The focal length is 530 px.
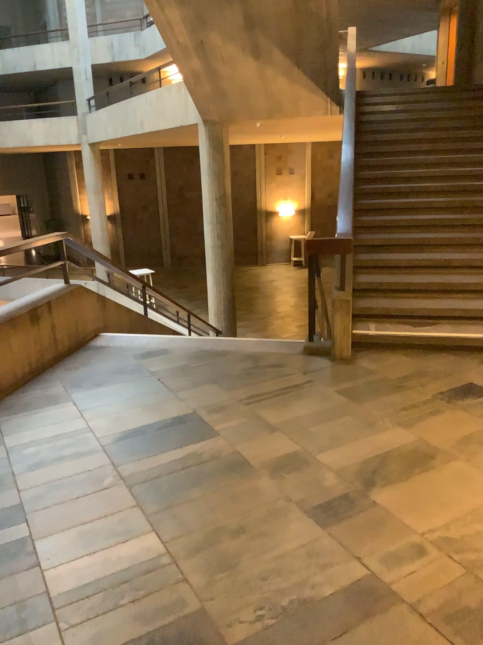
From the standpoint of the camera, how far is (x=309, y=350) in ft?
14.3

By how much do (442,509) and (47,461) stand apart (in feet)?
6.32

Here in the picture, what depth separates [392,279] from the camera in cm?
491

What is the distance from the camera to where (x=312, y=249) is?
153 inches

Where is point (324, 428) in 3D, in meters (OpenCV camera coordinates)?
(0.48, 0.64, 3.04)

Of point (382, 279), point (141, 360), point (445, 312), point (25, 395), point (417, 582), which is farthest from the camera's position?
point (382, 279)

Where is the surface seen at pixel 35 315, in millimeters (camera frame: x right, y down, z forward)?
(-1525, -3, 3973)

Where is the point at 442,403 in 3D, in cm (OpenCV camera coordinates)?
(125, 54, 330)

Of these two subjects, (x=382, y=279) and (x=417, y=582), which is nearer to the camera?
(x=417, y=582)

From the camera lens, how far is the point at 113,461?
2.77 meters

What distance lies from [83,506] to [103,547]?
310 mm

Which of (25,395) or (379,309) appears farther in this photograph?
(379,309)

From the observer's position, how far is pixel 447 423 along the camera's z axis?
119 inches

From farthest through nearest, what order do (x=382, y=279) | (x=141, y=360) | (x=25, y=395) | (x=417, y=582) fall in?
(x=382, y=279) > (x=141, y=360) > (x=25, y=395) > (x=417, y=582)

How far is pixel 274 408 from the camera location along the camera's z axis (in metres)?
3.32

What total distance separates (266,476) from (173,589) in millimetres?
796

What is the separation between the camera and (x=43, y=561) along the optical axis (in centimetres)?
207

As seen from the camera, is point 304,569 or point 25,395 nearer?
point 304,569

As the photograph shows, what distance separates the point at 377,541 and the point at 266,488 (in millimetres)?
569

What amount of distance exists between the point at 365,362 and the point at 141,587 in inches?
98.5

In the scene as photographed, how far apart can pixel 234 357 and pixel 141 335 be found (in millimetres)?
1044

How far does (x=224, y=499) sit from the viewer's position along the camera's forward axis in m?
2.43

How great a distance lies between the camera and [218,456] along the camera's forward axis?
279 centimetres
